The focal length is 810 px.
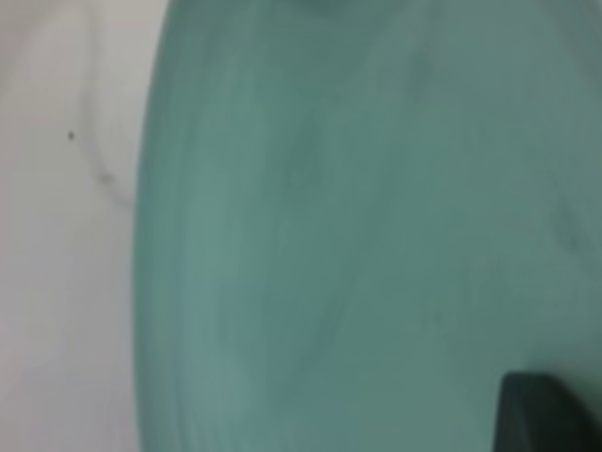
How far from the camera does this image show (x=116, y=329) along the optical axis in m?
0.35

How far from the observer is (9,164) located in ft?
1.31

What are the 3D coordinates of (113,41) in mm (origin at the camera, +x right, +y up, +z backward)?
(-91, 89, -391)

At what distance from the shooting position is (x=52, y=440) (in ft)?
1.13

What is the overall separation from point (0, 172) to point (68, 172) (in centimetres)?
4.3

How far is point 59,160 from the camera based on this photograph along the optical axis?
0.39 metres

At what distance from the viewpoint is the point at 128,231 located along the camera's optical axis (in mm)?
358

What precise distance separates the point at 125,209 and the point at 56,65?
93 mm

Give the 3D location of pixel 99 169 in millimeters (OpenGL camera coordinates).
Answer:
(-94, 26, -374)

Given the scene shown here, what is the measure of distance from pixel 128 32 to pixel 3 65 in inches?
3.05

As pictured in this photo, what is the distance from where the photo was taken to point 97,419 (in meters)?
0.34

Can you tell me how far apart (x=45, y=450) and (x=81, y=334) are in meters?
0.05

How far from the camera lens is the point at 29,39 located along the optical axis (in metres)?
0.41

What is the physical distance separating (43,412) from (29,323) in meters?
0.04

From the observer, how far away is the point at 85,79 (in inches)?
15.44

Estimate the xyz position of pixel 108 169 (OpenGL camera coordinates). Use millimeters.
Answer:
(-89, 26, -372)

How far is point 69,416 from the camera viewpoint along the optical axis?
0.34 m

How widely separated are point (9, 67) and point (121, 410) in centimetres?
19.3
